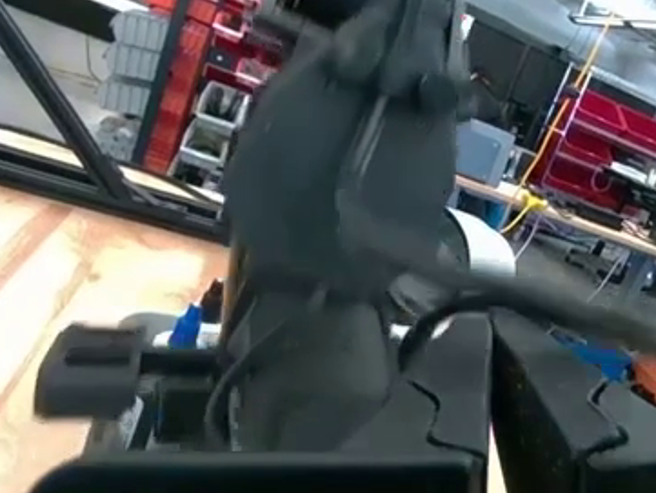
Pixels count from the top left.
Query: Point (144, 257): more than 3ft from the lens or not?
a) Yes
b) No
Result: b)
Query: Which of these two is further from the camera: point (151, 130), point (536, 66)?
a) point (151, 130)
b) point (536, 66)
Result: b)
Query: What is the distance between the camera and point (55, 57)?
a) 2.8ft
b) 7.0ft
c) 11.1ft
d) 4.4ft
Result: c)
Query: how far away is point (564, 37) from the camera in this shot
a) 14.6ft
b) 3.4ft
c) 7.1ft
d) 1.7ft
Result: a)
Query: What is the distance between the camera and point (155, 33)?
a) 8.1ft
b) 3.8ft
Result: a)
